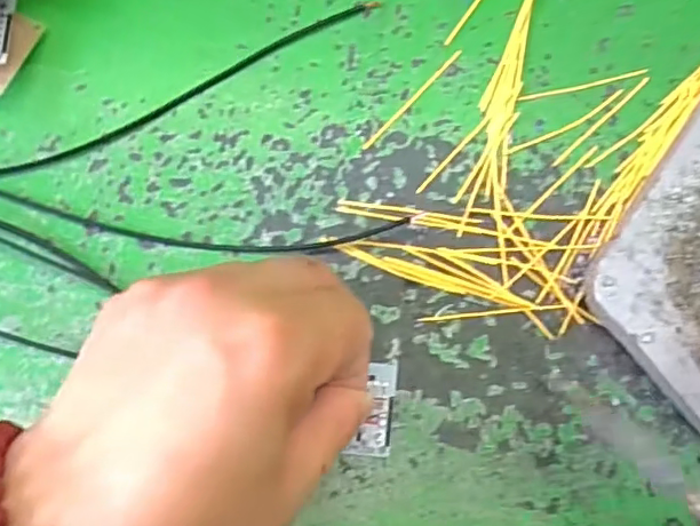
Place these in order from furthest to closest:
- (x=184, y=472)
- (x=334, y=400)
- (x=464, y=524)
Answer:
(x=464, y=524), (x=334, y=400), (x=184, y=472)

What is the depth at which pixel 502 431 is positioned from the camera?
238 millimetres

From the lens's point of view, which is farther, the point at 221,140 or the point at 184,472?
the point at 221,140

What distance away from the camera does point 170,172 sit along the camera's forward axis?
0.234 m

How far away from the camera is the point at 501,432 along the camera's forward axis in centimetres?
23.8

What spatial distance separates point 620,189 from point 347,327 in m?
0.132

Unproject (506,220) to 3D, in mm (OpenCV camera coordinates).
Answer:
(58, -16, 244)

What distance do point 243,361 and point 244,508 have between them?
37 mm

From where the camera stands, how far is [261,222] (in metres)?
0.237

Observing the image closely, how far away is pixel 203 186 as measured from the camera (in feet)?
0.771

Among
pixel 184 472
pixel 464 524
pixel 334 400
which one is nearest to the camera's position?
pixel 184 472

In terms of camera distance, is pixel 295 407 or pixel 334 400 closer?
pixel 295 407

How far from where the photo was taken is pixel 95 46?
0.237 metres

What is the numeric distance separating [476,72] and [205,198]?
0.112 metres

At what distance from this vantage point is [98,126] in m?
0.234

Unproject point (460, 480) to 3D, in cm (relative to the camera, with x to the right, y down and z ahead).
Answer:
(3.9, 7.8, 23.4)

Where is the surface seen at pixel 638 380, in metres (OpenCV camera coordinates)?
(0.107, 0.044, 0.243)

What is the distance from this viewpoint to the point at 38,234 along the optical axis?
0.228 metres

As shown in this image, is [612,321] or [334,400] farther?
[612,321]

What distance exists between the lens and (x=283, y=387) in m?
0.162

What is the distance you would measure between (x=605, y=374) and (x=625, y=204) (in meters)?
0.064

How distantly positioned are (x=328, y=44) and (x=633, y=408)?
6.95 inches
